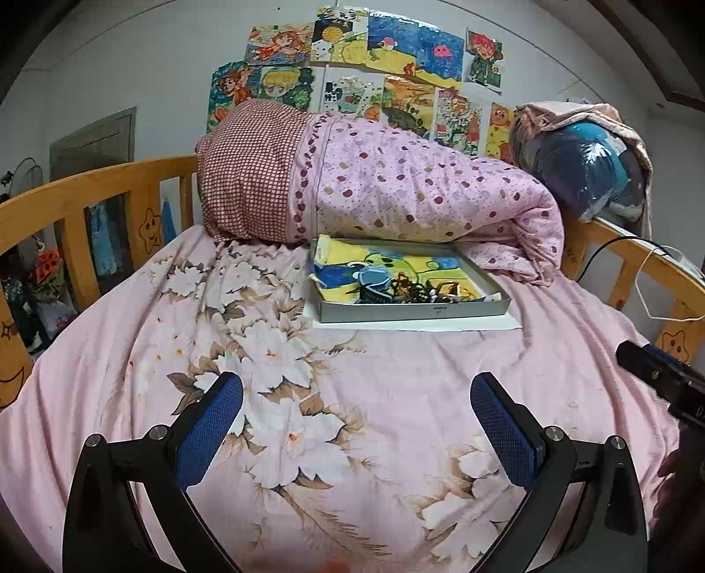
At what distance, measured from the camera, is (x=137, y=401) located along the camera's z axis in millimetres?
194

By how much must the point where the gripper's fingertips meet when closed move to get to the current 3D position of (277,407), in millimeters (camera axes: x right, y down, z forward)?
(-72, 69, 103)

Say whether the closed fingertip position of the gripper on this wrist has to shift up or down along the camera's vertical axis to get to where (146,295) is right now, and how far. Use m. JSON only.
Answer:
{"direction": "up", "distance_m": 0.038}

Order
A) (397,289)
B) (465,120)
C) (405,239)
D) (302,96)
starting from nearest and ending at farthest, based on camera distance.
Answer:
(397,289)
(405,239)
(302,96)
(465,120)

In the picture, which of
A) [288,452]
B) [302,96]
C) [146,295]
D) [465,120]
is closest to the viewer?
[288,452]

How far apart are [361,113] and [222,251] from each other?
0.934 meters

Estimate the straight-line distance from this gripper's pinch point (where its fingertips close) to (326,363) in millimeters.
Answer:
181

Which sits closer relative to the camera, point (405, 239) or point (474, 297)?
point (474, 297)

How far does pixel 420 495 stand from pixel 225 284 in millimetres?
411

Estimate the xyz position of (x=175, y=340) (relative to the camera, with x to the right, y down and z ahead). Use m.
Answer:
(-0.223, 0.053, 0.281)

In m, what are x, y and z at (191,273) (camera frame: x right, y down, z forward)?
(-0.306, -0.044, 0.442)

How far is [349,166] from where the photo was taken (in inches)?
21.34

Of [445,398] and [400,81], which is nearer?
[445,398]

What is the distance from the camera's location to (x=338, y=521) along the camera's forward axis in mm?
147

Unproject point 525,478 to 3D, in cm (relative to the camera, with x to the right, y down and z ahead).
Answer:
(5.1, 5.3, 5.4)

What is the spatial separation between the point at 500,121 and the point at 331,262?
51.66 inches

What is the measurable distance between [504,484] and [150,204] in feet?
2.364

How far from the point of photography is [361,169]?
0.536 meters

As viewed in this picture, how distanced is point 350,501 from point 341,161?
592 mm

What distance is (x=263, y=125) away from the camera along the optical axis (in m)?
0.540

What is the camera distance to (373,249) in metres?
0.595

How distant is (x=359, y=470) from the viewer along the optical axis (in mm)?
189

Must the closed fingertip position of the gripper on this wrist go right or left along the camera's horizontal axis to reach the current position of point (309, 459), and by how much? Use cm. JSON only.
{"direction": "left", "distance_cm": 3.7}

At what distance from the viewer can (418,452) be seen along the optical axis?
209 mm

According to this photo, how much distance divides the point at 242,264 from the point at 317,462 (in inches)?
16.30

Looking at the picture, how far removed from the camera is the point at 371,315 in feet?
1.270

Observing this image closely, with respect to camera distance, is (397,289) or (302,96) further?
(302,96)
